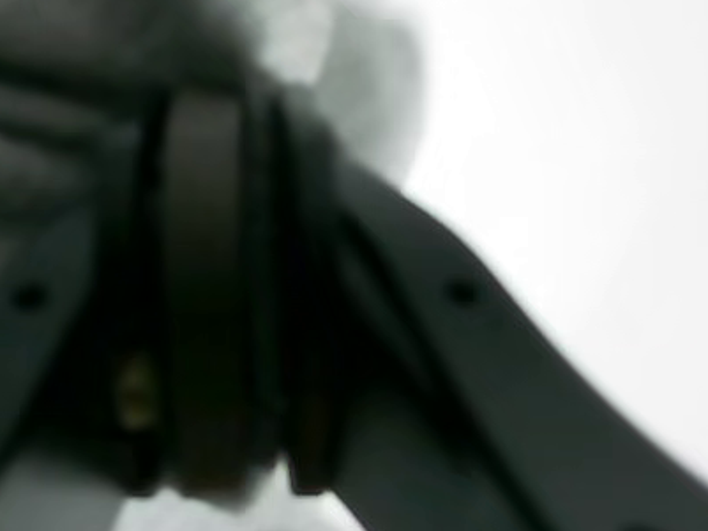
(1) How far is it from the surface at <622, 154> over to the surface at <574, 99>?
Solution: Approximately 2.5 centimeters.
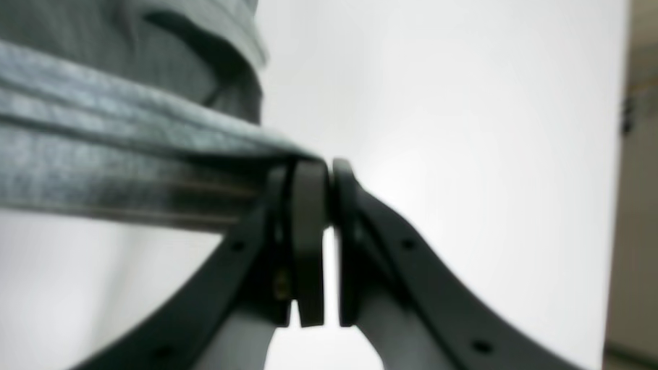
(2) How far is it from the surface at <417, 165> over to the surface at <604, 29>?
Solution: Approximately 25.0 centimeters.
